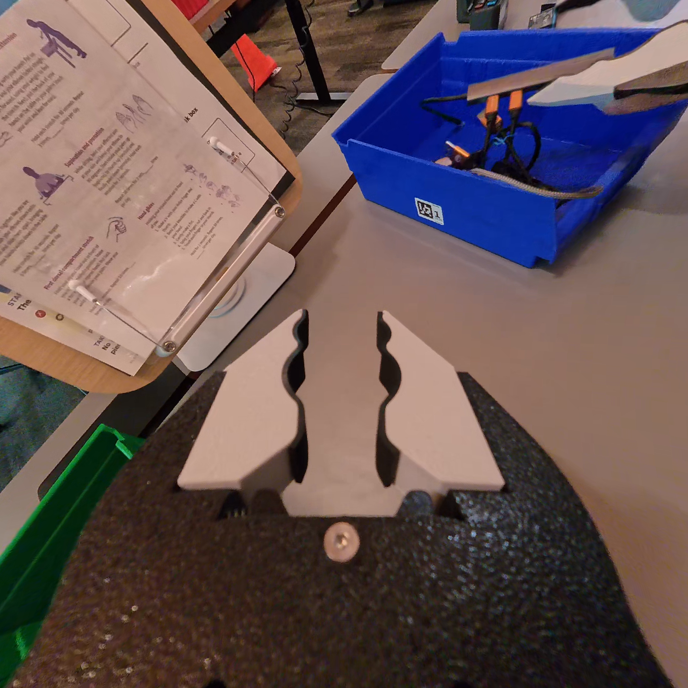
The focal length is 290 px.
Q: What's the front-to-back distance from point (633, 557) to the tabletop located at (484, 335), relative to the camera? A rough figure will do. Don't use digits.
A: one hundred millimetres
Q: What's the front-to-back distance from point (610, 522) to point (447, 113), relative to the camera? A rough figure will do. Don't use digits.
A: two hundred thirty-eight millimetres
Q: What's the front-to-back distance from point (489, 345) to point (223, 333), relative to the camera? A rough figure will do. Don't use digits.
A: one hundred twenty-nine millimetres
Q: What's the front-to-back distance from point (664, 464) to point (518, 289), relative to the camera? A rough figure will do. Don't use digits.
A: ninety-five millimetres
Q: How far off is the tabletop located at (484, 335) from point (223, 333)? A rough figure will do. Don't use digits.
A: three hundred forty-five millimetres
